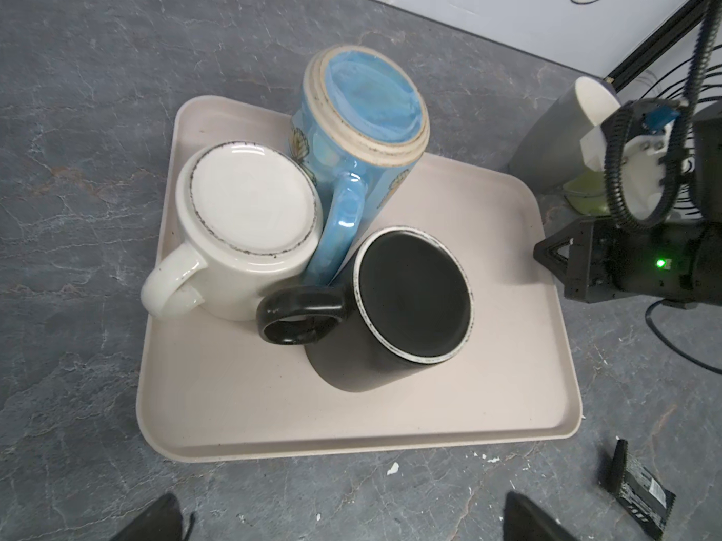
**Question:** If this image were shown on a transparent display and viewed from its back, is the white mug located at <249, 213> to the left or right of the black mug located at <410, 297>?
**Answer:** right

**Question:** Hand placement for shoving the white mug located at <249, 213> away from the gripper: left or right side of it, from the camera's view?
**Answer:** right

